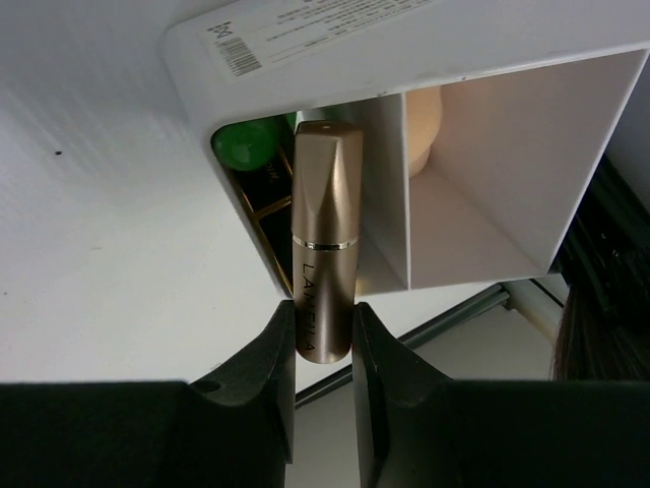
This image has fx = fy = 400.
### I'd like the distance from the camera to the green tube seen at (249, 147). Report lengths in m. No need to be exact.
0.11

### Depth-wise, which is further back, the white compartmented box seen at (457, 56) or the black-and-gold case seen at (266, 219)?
black-and-gold case

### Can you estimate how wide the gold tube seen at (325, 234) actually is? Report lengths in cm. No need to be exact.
2

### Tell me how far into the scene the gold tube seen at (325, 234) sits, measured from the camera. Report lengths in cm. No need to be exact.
11

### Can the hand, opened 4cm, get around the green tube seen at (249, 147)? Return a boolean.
true

